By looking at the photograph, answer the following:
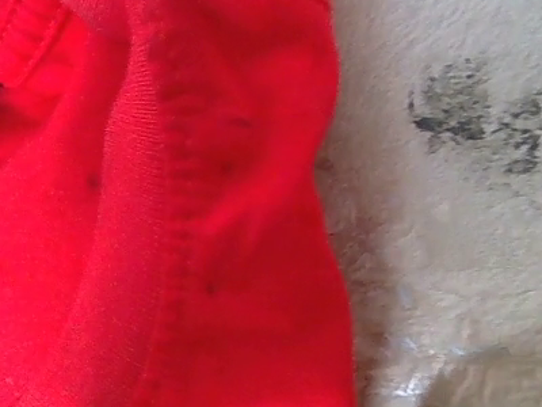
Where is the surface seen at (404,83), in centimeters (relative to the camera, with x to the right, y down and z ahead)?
(2.0, -1.8, 8.6)

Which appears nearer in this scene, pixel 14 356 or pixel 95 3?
pixel 95 3

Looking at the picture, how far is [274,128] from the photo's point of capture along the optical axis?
0.086m

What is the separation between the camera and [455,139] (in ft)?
0.273

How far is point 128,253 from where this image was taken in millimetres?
89

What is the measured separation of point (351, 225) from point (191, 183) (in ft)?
0.094

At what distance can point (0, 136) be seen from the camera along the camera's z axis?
12.4 cm

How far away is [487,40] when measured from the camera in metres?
0.080

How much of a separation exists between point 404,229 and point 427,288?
0.033ft

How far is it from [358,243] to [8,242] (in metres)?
0.082

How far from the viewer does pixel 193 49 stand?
0.080 metres

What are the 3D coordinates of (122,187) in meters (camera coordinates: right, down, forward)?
(-0.025, -0.003, 0.089)

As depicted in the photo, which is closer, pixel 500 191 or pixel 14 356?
pixel 500 191

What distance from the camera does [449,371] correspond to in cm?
8.8

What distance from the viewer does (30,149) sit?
11.7cm

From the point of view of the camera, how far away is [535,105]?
0.255ft

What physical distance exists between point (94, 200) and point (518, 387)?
8.6 centimetres

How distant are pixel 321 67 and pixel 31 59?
0.066 metres

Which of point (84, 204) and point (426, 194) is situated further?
point (84, 204)

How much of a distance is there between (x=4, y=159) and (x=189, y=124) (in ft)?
0.217

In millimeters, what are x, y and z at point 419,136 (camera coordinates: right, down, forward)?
(23, -10, 86)
